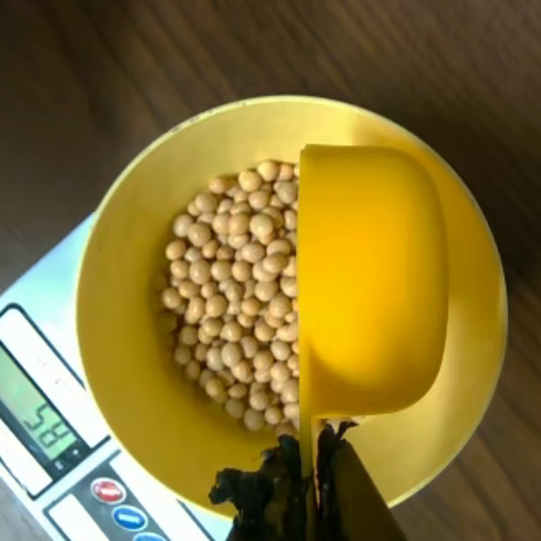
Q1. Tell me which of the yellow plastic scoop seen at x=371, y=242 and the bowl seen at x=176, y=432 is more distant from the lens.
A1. the bowl

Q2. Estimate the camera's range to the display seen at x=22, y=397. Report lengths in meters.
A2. 0.221 meters

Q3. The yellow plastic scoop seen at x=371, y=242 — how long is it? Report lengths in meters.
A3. 0.054 meters

